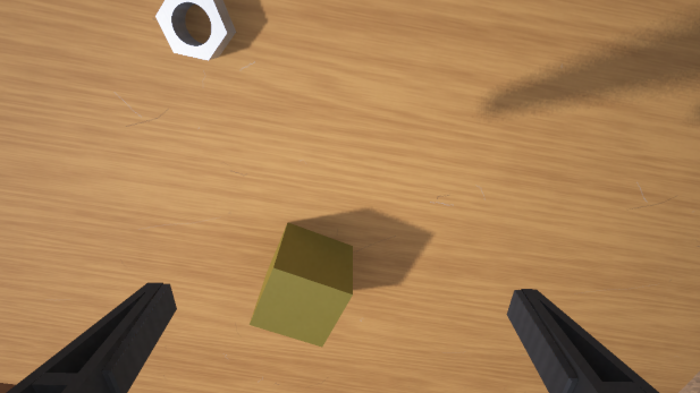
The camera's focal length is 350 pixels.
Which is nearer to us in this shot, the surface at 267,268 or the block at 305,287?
The block at 305,287.
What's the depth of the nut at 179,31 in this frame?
15.1 centimeters.
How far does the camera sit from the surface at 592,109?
17.4 centimeters.
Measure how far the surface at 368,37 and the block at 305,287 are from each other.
12.3 centimeters.
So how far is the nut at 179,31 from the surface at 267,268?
14.0 centimeters.
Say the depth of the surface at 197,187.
19.5 centimeters.
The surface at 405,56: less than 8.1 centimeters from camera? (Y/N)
N.
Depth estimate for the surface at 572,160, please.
18.7 centimeters.
